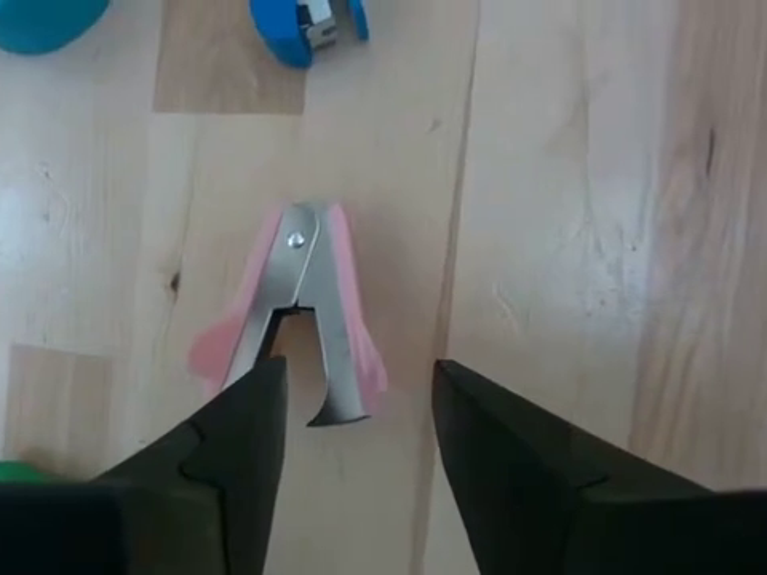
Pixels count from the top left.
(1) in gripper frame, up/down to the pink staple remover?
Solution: 0.016 metres up
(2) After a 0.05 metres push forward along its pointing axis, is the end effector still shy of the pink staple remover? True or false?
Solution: False
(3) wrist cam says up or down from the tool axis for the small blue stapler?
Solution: Up
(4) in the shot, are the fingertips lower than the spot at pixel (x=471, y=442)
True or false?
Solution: False
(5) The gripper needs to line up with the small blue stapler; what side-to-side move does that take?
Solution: 0.015 metres to the left
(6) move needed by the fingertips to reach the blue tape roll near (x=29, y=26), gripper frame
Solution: 0.091 metres to the left, 0.074 metres up, 0.068 metres forward
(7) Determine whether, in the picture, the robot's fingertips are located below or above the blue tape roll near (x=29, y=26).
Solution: Below
